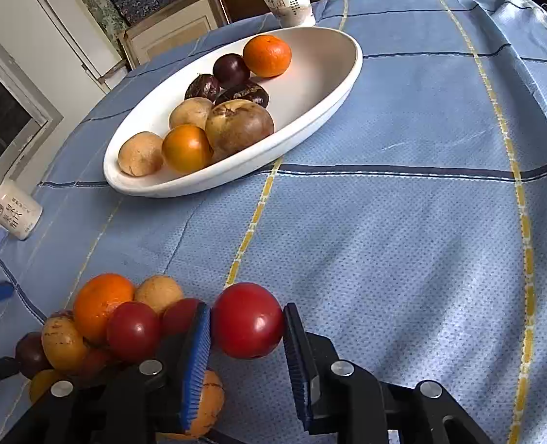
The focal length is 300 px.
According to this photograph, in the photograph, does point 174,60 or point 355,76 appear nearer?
point 355,76

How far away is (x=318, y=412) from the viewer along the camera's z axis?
0.215 ft

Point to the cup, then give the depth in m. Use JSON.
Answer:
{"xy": [286, 0], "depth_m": 0.330}

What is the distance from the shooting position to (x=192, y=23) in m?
1.098

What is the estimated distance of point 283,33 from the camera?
29.3 cm

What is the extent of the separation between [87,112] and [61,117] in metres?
0.148

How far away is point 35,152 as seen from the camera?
1.012 meters

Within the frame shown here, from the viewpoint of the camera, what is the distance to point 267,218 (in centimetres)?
18.0

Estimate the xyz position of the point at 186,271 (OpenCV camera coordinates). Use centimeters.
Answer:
(-5.4, 3.0, 17.7)

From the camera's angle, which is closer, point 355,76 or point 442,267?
point 442,267

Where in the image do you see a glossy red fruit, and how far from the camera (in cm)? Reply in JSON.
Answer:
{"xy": [247, 320], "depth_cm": 10.5}

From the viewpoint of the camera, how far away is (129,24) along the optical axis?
4.235ft

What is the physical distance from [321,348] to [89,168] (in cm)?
39.8

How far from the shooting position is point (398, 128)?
0.184 metres

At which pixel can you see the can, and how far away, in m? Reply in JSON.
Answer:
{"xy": [15, 211], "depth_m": 0.302}

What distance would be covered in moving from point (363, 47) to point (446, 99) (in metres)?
0.136

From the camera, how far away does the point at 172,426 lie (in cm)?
6.0

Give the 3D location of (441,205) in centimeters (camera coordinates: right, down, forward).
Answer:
(9.0, -0.9, 14.1)

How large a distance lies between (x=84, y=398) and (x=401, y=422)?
9.0 cm

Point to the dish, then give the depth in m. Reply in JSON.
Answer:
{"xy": [323, 85], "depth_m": 0.235}

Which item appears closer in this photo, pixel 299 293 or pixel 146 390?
pixel 146 390
